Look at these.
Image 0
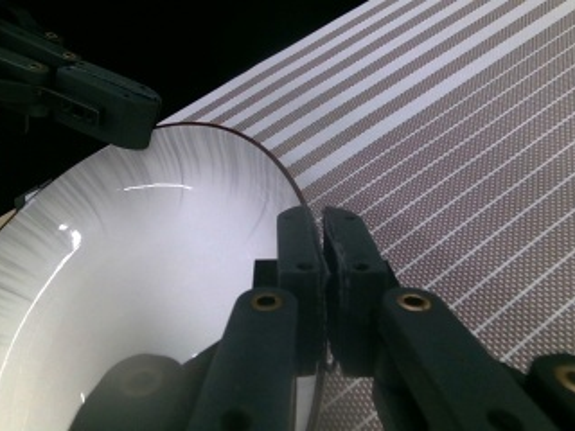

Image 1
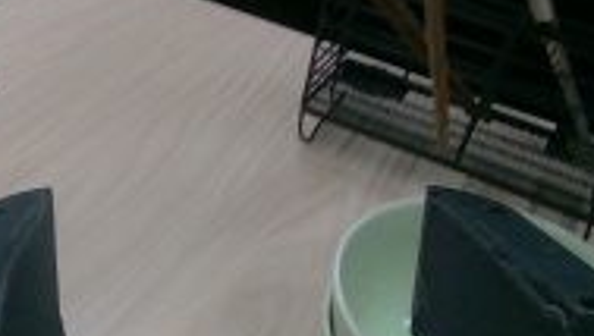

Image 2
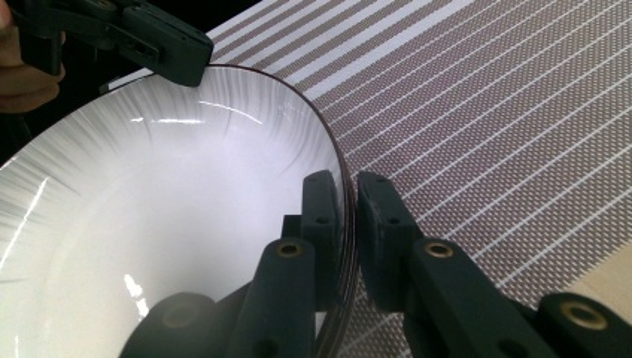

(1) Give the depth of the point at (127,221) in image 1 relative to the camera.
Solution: 382 millimeters.
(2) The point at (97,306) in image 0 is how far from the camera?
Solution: 187 millimeters.
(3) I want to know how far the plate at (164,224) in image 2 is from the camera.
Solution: 167 millimeters.
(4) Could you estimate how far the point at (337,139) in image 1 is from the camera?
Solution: 495 millimeters.
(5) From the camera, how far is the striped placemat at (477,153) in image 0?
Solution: 209 millimeters.
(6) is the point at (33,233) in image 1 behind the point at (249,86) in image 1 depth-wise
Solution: No.
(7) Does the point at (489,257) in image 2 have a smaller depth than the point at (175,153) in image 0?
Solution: Yes.
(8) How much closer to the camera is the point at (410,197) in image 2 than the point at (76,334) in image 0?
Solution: 33 millimeters.
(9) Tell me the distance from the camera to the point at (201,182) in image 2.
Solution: 173 millimeters.
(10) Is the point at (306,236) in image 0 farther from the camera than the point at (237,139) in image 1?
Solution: No.
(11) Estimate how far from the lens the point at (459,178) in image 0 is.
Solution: 201 millimeters.
